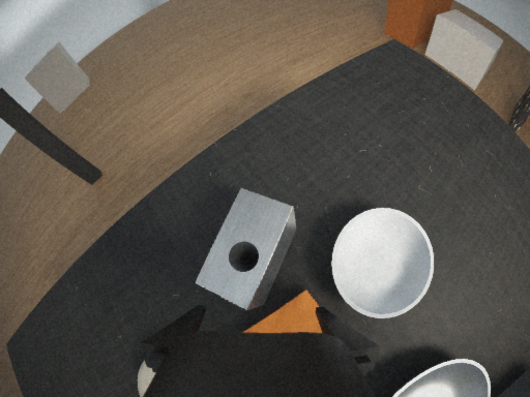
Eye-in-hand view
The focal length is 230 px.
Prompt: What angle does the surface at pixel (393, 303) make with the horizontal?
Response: 56 deg.

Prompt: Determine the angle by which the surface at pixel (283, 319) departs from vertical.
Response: 90 deg.

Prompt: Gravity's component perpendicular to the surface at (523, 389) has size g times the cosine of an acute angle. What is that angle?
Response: 90 deg.

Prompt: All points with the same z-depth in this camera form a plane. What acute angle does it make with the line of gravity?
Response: 65 deg.

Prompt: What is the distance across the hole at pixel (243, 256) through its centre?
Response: 1.9 centimeters.

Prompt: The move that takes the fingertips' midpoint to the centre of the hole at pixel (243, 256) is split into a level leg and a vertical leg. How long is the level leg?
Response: 3.4 centimeters.

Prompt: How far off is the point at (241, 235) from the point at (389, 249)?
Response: 12.0 centimeters.

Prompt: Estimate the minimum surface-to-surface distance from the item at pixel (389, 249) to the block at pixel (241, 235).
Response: 3.3 centimeters.

